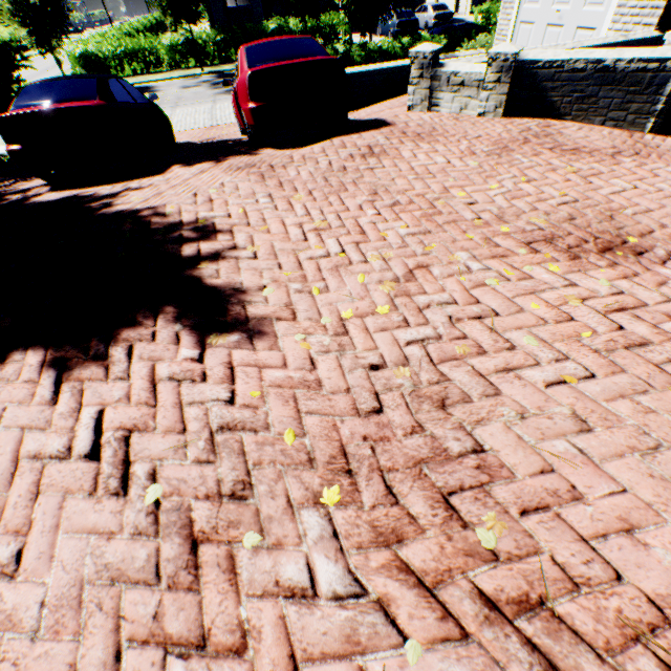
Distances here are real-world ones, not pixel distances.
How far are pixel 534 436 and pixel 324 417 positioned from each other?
1195mm

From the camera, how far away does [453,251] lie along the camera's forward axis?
311 cm

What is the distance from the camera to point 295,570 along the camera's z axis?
1.52m

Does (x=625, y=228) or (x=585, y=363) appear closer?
(x=585, y=363)

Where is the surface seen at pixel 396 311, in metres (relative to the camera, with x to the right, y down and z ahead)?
(0.48, -0.18, 2.62)

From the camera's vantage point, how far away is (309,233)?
11.7 feet

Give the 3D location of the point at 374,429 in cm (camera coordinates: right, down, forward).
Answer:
(23, 55, 196)

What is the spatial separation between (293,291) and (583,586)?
251 cm

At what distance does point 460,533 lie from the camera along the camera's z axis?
62.4 inches

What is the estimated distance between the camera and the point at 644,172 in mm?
4055

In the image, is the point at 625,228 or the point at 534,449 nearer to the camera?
the point at 534,449

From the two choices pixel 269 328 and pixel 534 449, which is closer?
pixel 534 449

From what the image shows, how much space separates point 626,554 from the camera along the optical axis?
4.95 ft

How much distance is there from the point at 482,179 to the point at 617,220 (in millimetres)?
1460

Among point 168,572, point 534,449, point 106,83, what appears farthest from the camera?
point 106,83

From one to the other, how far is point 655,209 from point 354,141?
13.4 ft

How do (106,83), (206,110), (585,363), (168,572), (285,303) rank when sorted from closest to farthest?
(168,572)
(585,363)
(285,303)
(106,83)
(206,110)

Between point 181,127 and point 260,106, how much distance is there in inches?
397

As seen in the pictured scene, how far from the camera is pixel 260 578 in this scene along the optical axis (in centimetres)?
151

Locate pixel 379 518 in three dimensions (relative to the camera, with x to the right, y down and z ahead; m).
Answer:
(0.21, 0.89, 1.64)

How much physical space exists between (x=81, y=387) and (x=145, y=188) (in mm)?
4264

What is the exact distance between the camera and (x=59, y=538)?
1697 millimetres

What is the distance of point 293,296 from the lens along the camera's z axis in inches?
113
